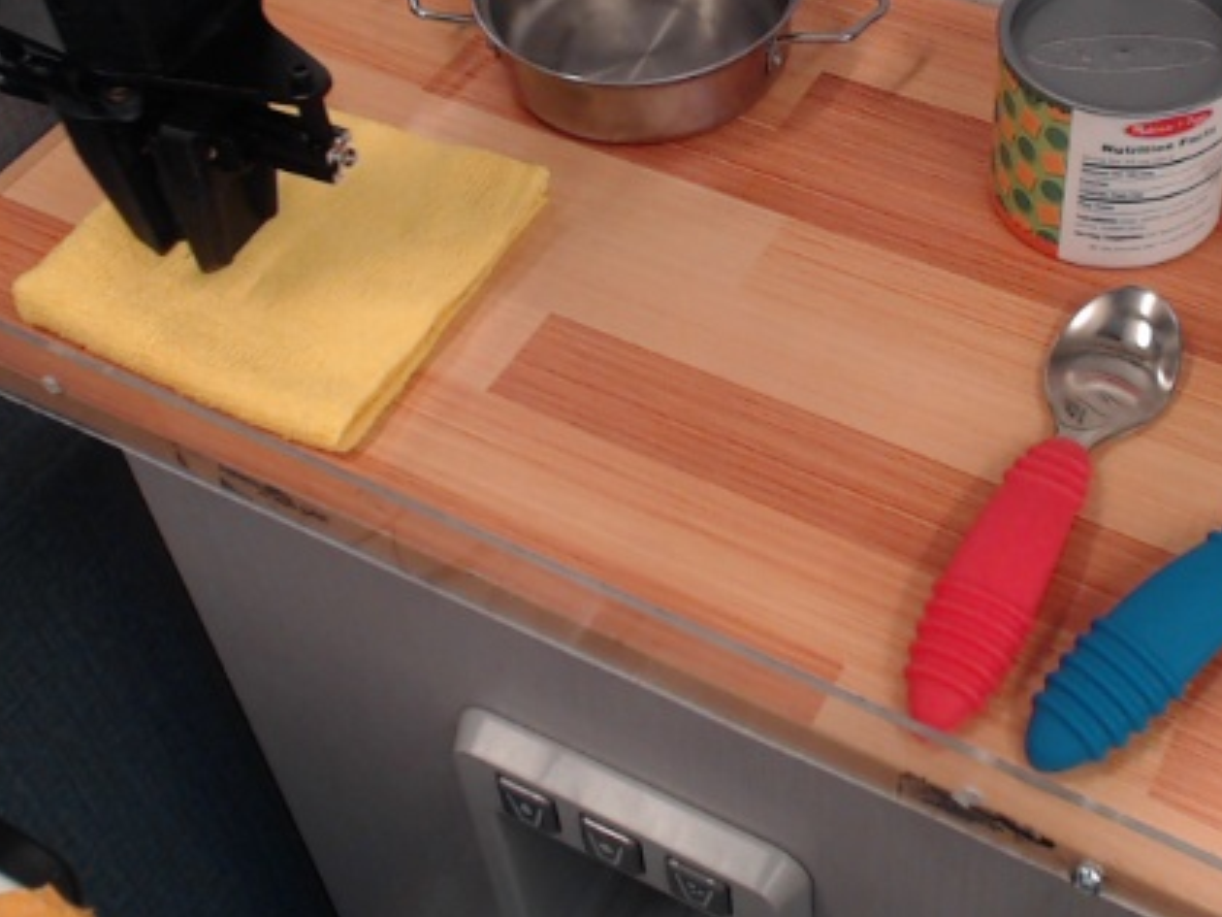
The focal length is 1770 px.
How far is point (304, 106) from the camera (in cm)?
41.4
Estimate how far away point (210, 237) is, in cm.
45.0
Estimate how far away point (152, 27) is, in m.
0.41
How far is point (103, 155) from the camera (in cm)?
44.0
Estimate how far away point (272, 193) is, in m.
0.47
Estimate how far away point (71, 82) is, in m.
0.43
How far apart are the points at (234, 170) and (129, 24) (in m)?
0.05
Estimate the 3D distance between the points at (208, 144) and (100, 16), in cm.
3.8
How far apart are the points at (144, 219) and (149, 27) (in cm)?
7.0
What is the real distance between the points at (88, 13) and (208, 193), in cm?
5.3
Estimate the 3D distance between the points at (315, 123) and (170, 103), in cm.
4.3
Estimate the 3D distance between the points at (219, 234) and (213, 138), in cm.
3.3
